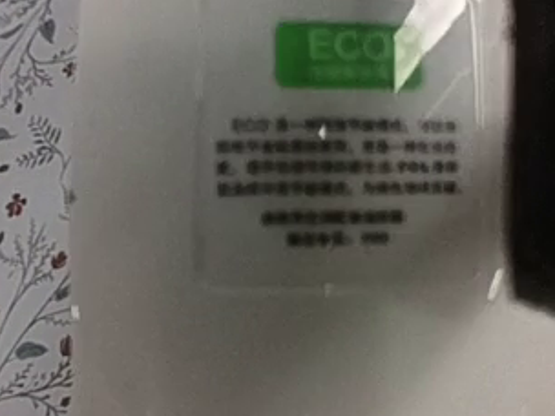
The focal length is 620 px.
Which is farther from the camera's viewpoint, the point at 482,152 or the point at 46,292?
the point at 46,292

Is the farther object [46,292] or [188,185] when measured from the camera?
[46,292]

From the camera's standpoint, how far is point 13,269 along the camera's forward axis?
1.157 feet

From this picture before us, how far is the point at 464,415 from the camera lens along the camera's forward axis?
6.3cm

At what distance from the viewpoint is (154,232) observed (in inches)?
2.41

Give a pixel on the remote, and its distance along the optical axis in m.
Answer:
[327, 382], 0.062 m

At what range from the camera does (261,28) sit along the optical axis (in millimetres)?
62

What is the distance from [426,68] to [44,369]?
12.07 inches

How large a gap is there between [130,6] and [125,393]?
0.040 m

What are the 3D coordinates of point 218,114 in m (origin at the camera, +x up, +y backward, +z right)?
(0.009, -0.061, -0.006)

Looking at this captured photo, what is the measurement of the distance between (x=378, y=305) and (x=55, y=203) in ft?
1.104

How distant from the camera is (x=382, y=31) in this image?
2.46 inches

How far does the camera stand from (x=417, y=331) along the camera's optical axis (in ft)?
0.204

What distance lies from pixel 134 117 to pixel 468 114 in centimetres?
3.4

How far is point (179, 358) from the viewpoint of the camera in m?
0.061

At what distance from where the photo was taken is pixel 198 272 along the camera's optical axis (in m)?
0.061

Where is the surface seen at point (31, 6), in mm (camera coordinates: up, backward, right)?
(168, -478, -207)
